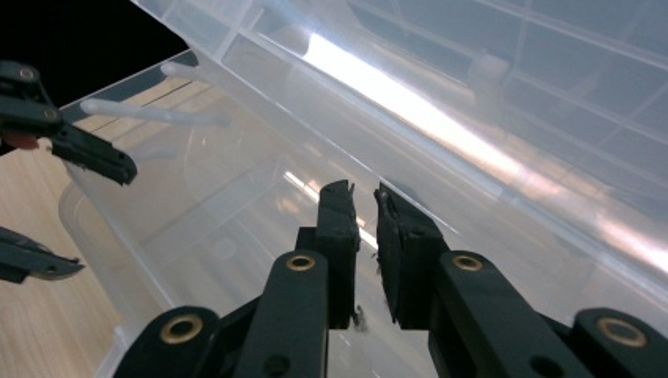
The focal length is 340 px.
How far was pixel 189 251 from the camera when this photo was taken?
33.9 centimetres

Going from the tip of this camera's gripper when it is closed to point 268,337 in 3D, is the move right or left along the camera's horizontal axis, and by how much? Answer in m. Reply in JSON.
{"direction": "left", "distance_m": 0.019}

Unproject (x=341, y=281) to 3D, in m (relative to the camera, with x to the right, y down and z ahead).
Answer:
(0.002, 0.022, 0.080)

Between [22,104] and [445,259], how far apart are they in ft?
0.68

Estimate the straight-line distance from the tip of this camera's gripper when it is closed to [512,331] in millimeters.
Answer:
64

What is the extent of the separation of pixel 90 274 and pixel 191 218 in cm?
10.3

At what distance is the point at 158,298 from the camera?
305 millimetres

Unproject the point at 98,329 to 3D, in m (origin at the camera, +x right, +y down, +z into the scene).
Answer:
(-0.203, 0.122, 0.293)

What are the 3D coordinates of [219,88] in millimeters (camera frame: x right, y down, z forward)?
(-165, -145, 497)

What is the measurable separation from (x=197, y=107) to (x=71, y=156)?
1.008 ft

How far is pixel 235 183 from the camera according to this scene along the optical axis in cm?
39.2

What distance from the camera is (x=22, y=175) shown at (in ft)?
1.30

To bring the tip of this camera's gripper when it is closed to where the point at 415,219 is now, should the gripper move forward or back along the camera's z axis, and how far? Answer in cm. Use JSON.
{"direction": "back", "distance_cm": 2.5}

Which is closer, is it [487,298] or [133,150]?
[487,298]

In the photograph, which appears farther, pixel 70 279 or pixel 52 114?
pixel 70 279

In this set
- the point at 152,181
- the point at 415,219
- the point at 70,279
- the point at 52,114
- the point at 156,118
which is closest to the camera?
the point at 415,219

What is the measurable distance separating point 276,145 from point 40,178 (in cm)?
27.4

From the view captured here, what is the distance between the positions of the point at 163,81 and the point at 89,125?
119 mm

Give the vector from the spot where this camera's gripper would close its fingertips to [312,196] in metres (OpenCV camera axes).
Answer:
(-0.032, 0.002, 0.270)

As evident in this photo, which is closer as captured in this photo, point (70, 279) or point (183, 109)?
point (70, 279)

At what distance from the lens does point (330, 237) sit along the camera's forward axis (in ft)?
0.26

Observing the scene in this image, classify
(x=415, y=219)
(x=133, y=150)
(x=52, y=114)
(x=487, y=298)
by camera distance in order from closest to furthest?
(x=487, y=298)
(x=415, y=219)
(x=52, y=114)
(x=133, y=150)

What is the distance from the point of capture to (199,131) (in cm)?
44.2

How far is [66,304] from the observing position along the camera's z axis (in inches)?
11.98

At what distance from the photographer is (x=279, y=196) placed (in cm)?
38.2

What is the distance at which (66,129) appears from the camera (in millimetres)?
176

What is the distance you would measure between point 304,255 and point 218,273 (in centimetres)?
27.8
